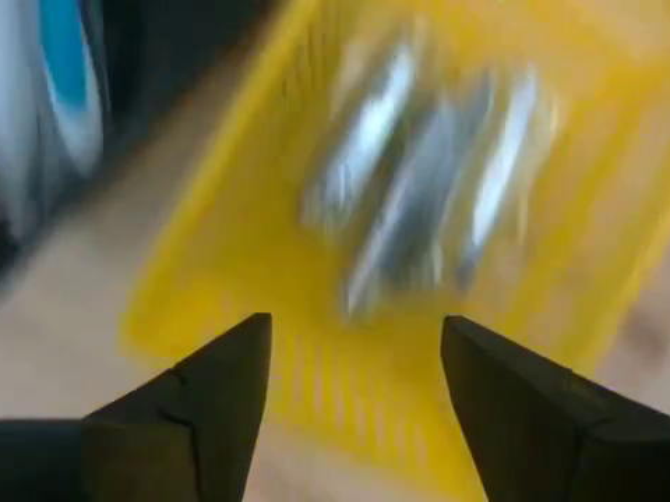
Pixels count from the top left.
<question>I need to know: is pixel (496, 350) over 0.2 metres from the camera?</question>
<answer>no</answer>
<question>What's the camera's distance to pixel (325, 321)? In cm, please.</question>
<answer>15.6</answer>
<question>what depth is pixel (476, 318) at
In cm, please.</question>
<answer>16.2</answer>
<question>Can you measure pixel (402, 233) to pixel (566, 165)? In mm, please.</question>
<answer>64</answer>
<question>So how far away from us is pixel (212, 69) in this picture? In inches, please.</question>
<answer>6.1</answer>
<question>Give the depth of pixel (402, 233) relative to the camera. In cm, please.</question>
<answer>15.4</answer>
